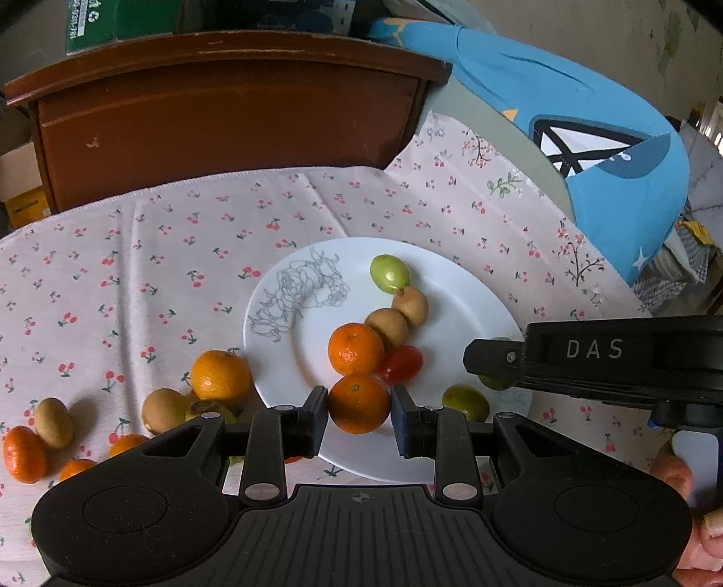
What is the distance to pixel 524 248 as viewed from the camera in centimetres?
30.9

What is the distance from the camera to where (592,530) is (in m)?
0.041

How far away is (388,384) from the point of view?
0.664ft

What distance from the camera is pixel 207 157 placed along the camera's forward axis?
0.310m

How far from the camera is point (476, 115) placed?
0.322m

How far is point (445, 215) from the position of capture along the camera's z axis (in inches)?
14.65

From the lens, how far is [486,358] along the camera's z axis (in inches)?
6.43

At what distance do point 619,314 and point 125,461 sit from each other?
345 mm

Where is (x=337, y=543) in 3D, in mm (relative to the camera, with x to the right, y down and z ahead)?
(-4, 39, 47)

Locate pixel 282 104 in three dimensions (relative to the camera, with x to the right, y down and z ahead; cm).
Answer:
(-8.5, -22.0, 30.1)

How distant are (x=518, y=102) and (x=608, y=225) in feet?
0.507

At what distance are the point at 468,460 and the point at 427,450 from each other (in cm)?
3.2

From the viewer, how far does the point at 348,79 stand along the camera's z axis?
0.308m

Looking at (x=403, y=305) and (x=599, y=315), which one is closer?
(x=403, y=305)

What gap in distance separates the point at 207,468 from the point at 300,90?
0.355m

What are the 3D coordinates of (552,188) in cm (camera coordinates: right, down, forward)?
(17.8, -11.5, 26.4)

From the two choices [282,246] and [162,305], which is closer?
[162,305]

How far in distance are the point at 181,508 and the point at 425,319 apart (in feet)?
0.673

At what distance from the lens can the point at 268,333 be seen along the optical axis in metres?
0.204

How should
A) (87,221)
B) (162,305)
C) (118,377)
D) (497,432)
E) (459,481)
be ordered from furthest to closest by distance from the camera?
(87,221) → (162,305) → (118,377) → (497,432) → (459,481)

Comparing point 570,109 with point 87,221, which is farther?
point 87,221

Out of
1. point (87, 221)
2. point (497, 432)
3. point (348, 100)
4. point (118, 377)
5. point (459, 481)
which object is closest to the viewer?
point (459, 481)

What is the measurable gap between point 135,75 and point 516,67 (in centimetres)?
37.3
